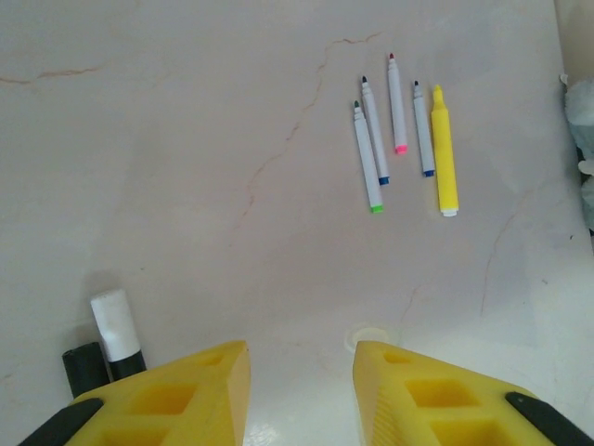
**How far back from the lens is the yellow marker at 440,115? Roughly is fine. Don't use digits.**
Thirty-three centimetres.

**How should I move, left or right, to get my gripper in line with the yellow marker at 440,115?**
Right.

